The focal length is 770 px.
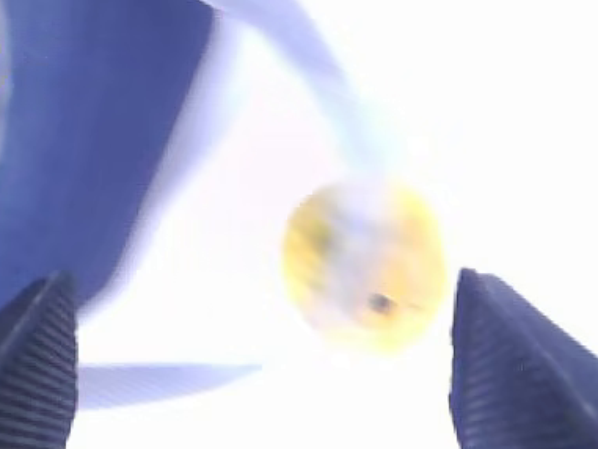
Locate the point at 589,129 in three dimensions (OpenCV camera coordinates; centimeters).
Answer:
(10.5, -3.5, 28.3)

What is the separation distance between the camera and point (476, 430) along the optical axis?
11.2cm

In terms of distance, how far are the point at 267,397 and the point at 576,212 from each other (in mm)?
143

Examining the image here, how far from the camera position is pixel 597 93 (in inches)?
11.11

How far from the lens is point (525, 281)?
11.48 inches

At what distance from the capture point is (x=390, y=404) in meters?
0.31

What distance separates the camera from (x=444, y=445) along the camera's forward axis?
29.9 cm

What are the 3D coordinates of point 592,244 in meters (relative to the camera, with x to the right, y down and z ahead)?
(0.105, 0.007, 0.284)

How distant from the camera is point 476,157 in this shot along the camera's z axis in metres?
0.30

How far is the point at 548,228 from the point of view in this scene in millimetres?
289

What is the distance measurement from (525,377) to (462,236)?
0.680 feet

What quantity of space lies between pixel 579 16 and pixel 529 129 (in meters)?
0.04

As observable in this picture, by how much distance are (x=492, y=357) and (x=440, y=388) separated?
7.93 inches

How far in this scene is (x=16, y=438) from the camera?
0.10 metres

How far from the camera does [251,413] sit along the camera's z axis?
0.33 metres

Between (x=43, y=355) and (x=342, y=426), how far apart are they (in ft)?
0.74

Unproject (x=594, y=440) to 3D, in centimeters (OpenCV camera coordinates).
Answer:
(2.9, 2.1, 7.9)
